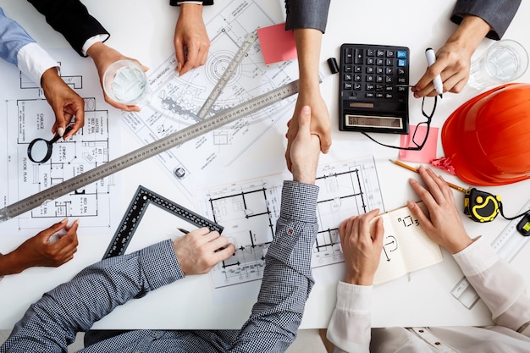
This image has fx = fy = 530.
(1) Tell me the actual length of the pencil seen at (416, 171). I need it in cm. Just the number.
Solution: 17.4
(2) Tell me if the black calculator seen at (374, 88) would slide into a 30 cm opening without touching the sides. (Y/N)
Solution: Y.
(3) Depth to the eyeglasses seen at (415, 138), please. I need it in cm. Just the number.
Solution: 115.4
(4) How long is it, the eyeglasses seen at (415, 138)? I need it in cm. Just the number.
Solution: 13.5
